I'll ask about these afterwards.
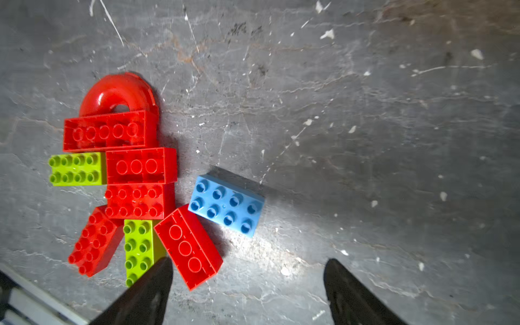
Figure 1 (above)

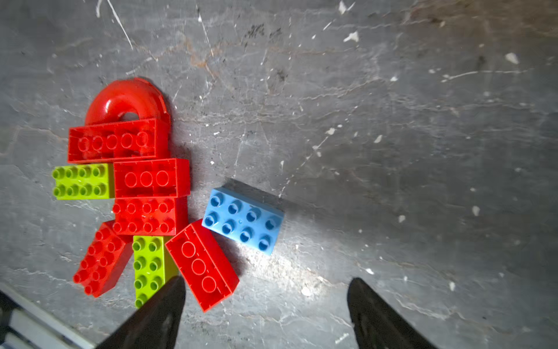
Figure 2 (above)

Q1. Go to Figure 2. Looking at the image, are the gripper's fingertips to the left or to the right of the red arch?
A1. right

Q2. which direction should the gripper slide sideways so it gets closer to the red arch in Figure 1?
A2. left

